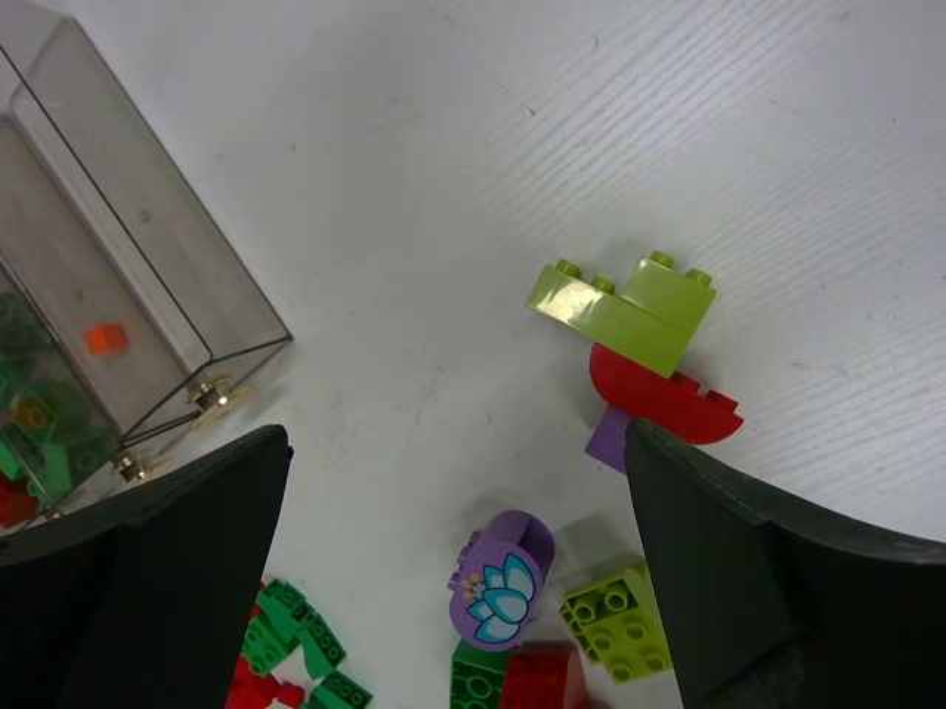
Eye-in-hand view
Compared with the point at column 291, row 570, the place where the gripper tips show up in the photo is higher.
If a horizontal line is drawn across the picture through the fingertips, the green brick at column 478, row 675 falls below it.
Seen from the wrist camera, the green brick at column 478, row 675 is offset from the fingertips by 0.6 centimeters right.
